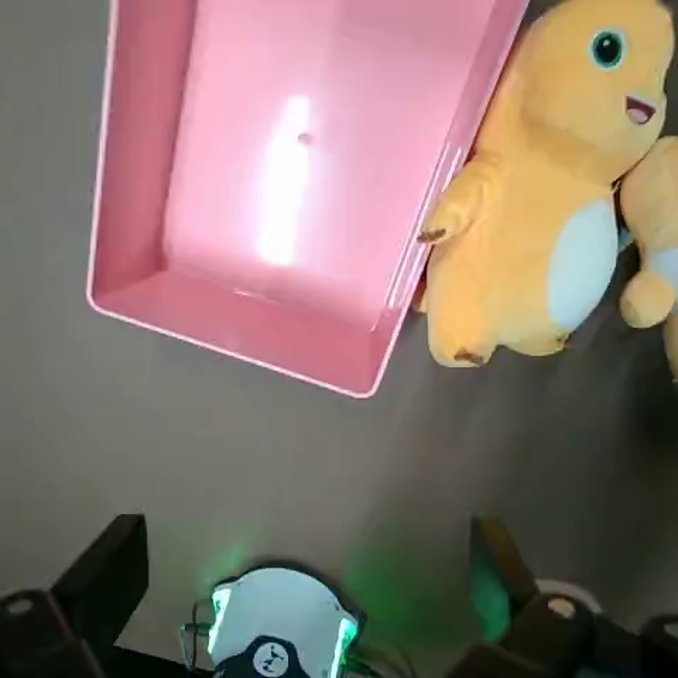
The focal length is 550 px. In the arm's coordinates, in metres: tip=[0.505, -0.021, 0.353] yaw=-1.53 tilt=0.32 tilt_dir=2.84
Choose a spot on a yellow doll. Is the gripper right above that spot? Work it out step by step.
Yellow doll: at (523, 229)
Spot straight below the gripper: (383, 235)
Error right in the image ≈ 0.092 m
Error up in the image ≈ 0.034 m
Image right, in the arm's axes = (cos(yaw), sin(yaw)) = (cos(-1.53), sin(-1.53)) = (0.041, -0.999)
Image up, in the arm's axes = (-sin(yaw), cos(yaw)) = (0.999, 0.041)
Move = error right × image right + error up × image up = 0.092 × (0.041, -0.999) + 0.034 × (0.999, 0.041) = (0.038, -0.091) m
New position = tip + move = (0.505, -0.021) + (0.038, -0.091) = (0.543, -0.112) m
Length of the move = √(0.038² + (-0.091)²) = 0.099 m
Lined up (within 0.02 m)? 0.099 ≥ 0.02, so no
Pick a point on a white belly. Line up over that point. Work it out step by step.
White belly: at (582, 267)
Spot straight below the gripper: (383, 235)
Error right in the image ≈ 0.133 m
Error up in the image ≈ 0.011 m, after correcting for the viewing angle (in raw pixels, the point is below the landing spot)
Image right, in the arm's axes = (cos(yaw), sin(yaw)) = (cos(-1.53), sin(-1.53)) = (0.041, -0.999)
Image up, in the arm's axes = (-sin(yaw), cos(yaw)) = (0.999, 0.041)
Move = error right × image right + error up × image up = 0.133 × (0.041, -0.999) + 0.011 × (0.999, 0.041) = (0.016, -0.132) m
New position = tip + move = (0.505, -0.021) + (0.016, -0.132) = (0.521, -0.153) m
Length of the move = √(0.016² + (-0.132)²) = 0.133 m
Lined up before moving (within 0.02 m)? 0.133 ≥ 0.02, so no
